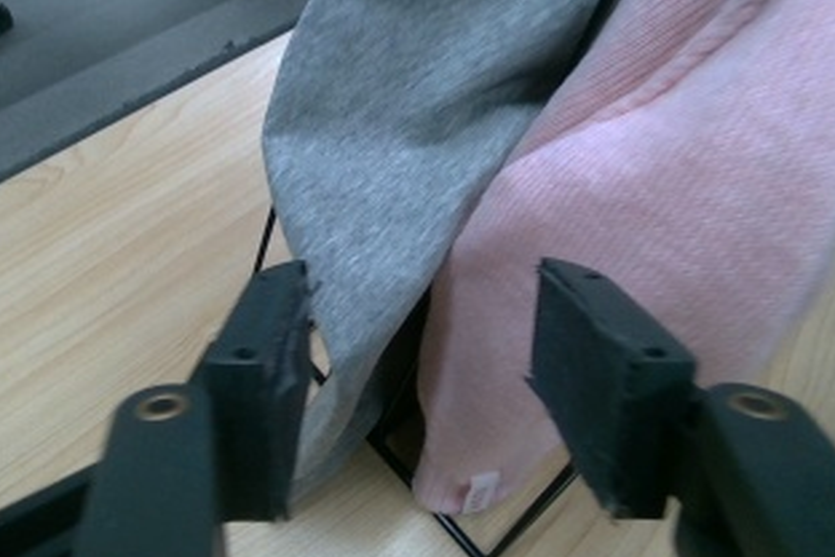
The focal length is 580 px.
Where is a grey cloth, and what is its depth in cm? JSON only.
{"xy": [437, 36], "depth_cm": 15.5}
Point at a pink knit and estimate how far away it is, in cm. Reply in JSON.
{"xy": [681, 178], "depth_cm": 10.8}
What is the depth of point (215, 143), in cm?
35.5
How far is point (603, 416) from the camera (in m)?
0.08
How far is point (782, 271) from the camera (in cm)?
10.1
